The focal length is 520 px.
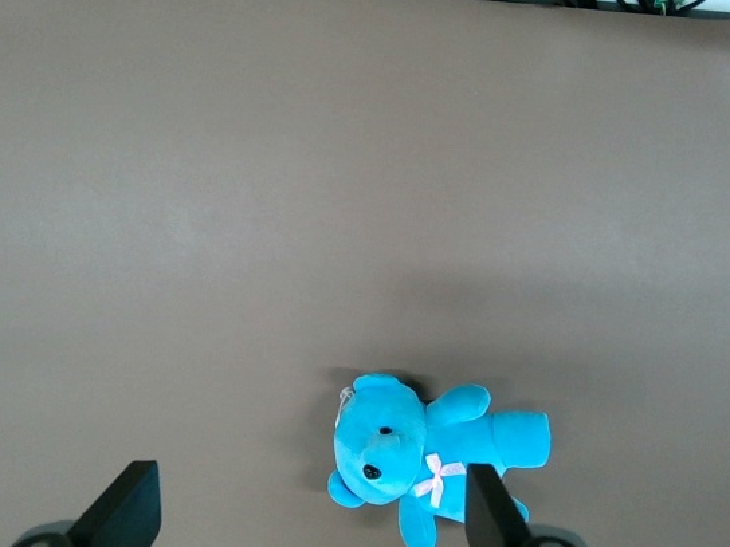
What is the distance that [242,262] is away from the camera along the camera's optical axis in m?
0.561

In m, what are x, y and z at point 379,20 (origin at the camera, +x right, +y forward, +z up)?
(0.014, 0.568, 0.269)

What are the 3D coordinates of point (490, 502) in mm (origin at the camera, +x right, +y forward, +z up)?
(29, 118, -53)

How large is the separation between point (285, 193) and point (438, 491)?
0.340 m

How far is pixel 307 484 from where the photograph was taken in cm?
56.9

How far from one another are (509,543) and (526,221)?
0.503 meters

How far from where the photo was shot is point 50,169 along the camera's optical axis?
1.817 feet

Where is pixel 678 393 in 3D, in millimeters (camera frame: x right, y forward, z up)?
(348, 584, -134)

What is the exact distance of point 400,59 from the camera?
1.859 ft

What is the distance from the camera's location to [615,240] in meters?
0.577

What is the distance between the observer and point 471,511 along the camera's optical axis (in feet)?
0.436

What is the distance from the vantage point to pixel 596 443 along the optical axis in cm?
58.2

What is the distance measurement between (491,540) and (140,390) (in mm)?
530

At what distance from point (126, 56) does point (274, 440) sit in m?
0.444

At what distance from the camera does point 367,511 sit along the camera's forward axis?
0.572m

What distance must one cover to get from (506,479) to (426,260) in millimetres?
268

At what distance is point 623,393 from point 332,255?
1.173 ft

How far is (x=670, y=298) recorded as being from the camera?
1.911 feet
